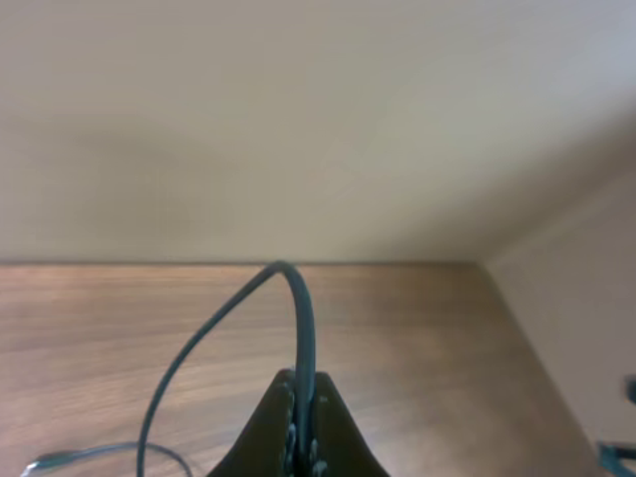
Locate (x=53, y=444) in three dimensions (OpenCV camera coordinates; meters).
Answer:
(-0.241, 0.188, 0.381)

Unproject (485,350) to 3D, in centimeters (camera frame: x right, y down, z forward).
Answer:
(33.0, 22.0, 85.1)

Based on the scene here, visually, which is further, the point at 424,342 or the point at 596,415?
the point at 596,415

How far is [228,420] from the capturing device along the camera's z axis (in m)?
0.48

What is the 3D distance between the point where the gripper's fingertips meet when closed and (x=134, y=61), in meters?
0.30

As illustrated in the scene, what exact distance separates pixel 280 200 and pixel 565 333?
2.443ft

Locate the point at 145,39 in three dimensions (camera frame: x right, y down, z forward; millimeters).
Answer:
(-120, -139, 294)

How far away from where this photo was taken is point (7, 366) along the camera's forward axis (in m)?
0.39

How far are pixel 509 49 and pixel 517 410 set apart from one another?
655 mm

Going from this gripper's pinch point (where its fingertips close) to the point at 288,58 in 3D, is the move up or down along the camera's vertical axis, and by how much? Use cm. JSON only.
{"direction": "up", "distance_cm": 18.0}

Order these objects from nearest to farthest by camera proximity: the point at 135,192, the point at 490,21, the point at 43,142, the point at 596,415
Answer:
the point at 43,142
the point at 490,21
the point at 135,192
the point at 596,415

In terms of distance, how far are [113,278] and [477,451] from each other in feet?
1.98

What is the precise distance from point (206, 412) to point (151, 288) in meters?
0.16

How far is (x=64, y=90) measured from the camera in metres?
0.31

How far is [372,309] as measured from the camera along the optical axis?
2.399ft

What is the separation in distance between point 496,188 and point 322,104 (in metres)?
0.42

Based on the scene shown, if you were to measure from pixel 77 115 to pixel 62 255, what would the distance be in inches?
8.00

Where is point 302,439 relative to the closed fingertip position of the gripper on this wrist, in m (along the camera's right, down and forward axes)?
(0.001, 0.000, -0.023)

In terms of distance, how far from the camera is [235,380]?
0.52 m

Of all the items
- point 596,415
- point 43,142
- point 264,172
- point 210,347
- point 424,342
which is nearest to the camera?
point 43,142

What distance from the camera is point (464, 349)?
2.671 feet

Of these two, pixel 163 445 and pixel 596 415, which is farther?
pixel 596 415

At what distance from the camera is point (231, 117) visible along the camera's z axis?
15.12 inches

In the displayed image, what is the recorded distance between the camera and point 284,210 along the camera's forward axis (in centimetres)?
54.8

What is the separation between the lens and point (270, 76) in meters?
0.36

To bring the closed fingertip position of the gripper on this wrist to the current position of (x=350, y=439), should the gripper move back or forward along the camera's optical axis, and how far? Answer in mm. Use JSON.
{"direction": "back", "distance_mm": 32}

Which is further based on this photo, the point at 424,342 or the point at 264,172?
the point at 424,342
